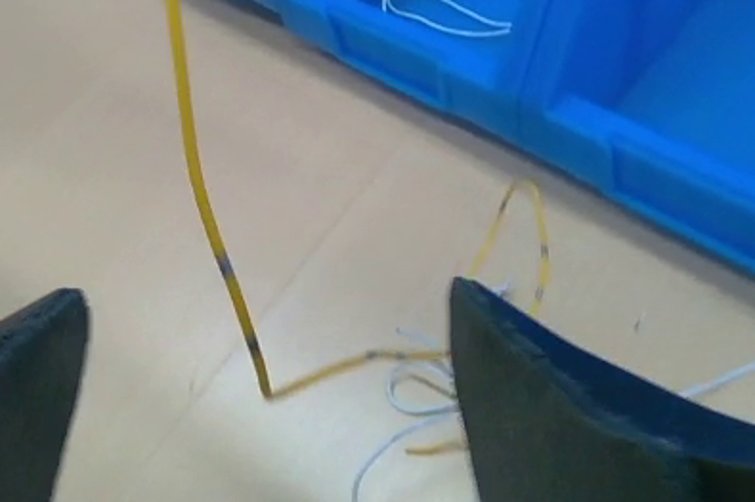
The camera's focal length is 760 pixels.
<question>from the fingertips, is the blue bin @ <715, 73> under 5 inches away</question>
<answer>no</answer>
